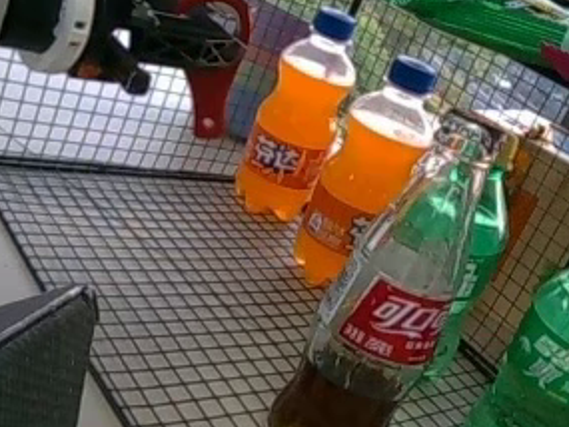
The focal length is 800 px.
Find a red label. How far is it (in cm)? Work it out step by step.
Pixel: (396, 326)
Opposite edges: (358, 306), (438, 337)
Apparent size = sqrt((438 - 358)^2 + (337 - 306)^2) = 86 px
Real size: about 3.8 cm
Distance from the camera = focal length * real size / apparent size = 800 * 3.8 / 86 = 35.3 cm
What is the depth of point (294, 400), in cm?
36.0
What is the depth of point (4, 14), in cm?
36.0
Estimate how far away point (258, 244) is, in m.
0.543
